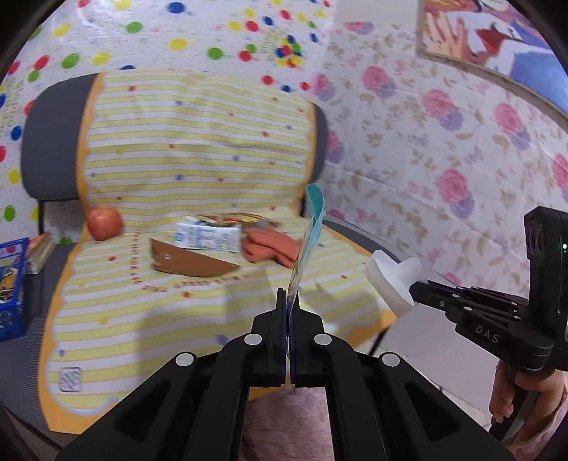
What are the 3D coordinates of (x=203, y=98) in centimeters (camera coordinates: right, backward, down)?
(-17.5, -36.9, -30.6)

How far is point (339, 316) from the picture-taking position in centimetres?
28.1

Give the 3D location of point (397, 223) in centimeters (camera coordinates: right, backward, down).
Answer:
(37.6, -67.2, -6.2)

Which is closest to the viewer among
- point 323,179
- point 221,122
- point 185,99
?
point 185,99

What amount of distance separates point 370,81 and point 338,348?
0.868 metres

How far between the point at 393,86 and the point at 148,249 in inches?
33.45

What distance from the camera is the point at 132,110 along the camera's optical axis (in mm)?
290

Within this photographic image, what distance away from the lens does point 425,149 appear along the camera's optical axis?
1.792 ft

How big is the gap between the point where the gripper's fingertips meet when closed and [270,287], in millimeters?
169

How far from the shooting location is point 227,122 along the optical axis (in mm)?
423

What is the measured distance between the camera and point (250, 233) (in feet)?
1.144

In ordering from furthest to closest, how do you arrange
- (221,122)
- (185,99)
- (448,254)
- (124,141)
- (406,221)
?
(406,221), (448,254), (221,122), (185,99), (124,141)

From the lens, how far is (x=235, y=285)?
276 millimetres

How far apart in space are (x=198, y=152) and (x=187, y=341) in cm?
36.7

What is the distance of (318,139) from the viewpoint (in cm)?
57.5

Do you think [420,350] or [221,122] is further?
[420,350]

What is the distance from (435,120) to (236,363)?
77.5cm

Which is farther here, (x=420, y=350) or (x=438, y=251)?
(x=420, y=350)

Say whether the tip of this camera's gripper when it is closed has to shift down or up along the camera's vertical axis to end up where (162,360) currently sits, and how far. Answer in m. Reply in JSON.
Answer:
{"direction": "down", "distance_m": 0.076}

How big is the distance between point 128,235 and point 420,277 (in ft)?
1.523

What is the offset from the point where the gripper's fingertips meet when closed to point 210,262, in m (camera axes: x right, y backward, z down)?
(-0.104, -0.160, -0.006)

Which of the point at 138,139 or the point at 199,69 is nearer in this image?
the point at 138,139

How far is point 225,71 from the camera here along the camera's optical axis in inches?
19.39

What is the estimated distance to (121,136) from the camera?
0.965 feet

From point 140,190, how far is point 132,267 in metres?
0.186

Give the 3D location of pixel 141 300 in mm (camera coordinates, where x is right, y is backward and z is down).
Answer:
(-172, -213, 70)

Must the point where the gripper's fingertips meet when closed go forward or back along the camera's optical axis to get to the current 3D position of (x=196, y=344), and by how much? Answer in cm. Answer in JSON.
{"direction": "forward", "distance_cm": 5.7}
